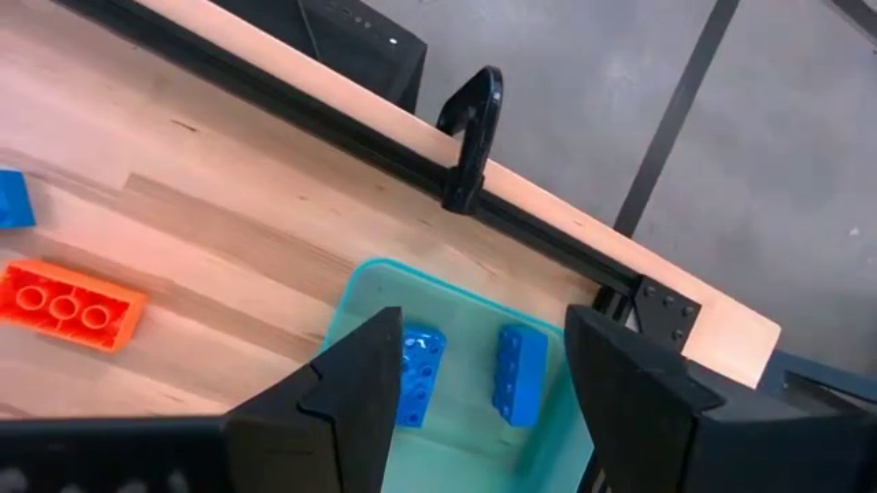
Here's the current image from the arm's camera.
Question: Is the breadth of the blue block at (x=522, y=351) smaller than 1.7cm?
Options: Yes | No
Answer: No

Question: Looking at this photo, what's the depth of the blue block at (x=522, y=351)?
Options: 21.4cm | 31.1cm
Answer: 31.1cm

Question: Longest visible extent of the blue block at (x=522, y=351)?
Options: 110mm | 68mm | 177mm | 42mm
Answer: 68mm

